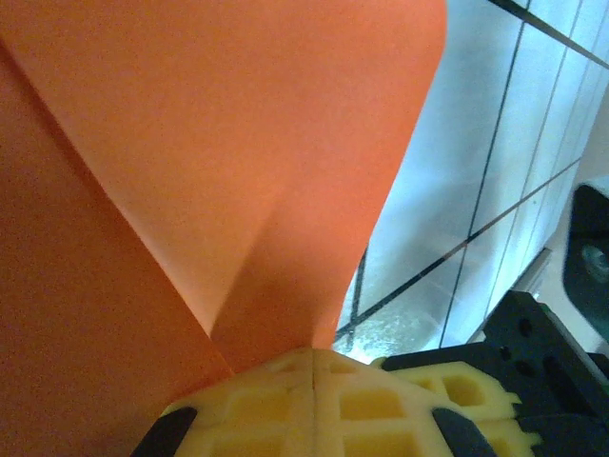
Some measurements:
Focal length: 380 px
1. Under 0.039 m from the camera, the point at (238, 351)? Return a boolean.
false
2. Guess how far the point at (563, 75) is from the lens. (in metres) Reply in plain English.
It's 0.243 m away.
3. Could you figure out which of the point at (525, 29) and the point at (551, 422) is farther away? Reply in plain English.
The point at (525, 29) is farther.
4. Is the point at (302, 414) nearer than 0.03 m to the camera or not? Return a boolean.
false
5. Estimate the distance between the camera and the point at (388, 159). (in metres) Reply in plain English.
The camera is 0.100 m from the point at (388, 159).
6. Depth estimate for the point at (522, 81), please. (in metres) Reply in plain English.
Looks like 0.177 m.
